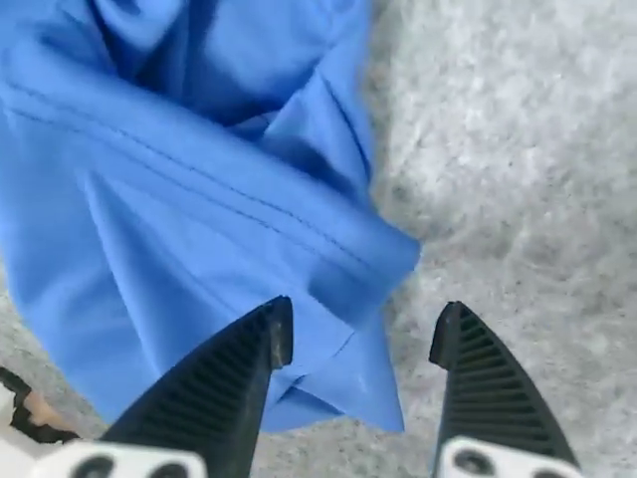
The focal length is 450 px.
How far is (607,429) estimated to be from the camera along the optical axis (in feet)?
0.62

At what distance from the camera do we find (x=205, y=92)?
13.4 cm

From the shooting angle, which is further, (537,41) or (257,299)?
(257,299)

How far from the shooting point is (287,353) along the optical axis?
128 millimetres

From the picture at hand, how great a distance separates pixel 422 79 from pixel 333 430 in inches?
6.30

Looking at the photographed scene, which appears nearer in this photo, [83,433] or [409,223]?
[409,223]

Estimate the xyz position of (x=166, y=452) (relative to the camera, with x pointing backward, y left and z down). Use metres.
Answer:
(-0.074, 0.024, 0.035)

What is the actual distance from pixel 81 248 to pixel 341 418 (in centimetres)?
13.2

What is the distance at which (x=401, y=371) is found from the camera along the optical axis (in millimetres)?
186

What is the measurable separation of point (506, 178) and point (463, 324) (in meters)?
0.05

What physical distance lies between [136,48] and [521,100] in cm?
10.9

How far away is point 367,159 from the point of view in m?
0.14

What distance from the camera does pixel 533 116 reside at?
0.13 m

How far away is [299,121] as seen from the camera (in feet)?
0.42

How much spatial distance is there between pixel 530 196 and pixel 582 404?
0.10 meters

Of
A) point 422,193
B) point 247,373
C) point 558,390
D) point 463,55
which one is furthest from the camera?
point 558,390

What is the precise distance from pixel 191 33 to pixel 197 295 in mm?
89

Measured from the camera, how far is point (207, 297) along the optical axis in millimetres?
168

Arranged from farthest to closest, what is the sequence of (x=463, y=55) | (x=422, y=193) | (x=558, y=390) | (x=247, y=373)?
(x=558, y=390), (x=422, y=193), (x=463, y=55), (x=247, y=373)

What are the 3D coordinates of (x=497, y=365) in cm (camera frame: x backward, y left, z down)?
(-9.9, -4.0, 2.9)

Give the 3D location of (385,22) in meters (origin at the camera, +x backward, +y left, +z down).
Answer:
(-0.121, -0.019, -0.057)

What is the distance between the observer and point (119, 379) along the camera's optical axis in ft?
0.62
